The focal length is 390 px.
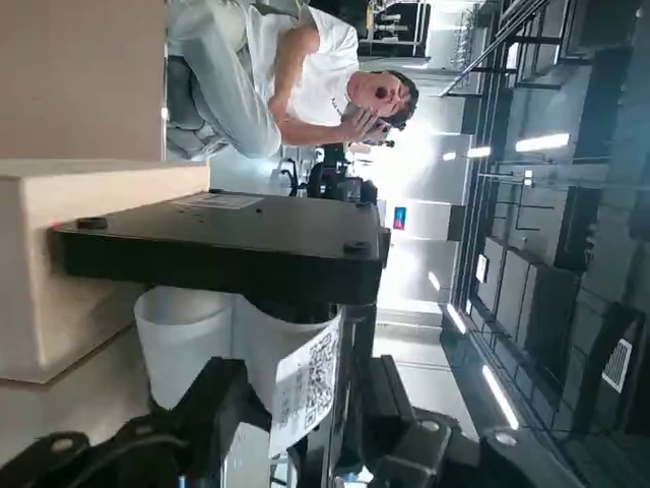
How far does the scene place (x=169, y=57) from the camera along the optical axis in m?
1.03

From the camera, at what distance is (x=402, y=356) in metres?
6.83

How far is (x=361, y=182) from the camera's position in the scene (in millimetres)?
4893

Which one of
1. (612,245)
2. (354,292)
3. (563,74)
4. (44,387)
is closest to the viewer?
(354,292)

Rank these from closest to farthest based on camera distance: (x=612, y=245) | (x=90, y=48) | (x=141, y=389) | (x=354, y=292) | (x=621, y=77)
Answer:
1. (x=354, y=292)
2. (x=141, y=389)
3. (x=90, y=48)
4. (x=612, y=245)
5. (x=621, y=77)

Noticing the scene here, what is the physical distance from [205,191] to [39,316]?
0.590 ft

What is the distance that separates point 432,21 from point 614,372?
554.5 centimetres

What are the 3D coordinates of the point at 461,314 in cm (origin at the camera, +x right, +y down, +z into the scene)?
(230.4, 114.7, 677.1)

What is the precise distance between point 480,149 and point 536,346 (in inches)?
123.89

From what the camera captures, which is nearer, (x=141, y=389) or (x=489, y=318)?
(x=141, y=389)

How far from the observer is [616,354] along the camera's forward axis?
3.77 meters

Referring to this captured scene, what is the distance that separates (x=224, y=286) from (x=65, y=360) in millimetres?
97

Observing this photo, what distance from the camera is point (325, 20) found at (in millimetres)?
1281

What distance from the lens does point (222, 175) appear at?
265.2 cm

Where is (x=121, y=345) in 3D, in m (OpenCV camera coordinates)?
(-0.126, 0.059, 0.237)

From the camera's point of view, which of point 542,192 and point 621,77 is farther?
point 542,192

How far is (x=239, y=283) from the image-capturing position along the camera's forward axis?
17.2cm

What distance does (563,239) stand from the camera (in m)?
4.86

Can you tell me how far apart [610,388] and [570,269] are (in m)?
1.54

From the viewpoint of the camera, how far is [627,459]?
12.079 feet

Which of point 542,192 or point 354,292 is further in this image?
point 542,192

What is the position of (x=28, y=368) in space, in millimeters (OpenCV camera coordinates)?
(-141, 57, 183)

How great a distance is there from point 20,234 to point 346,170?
501.4 centimetres
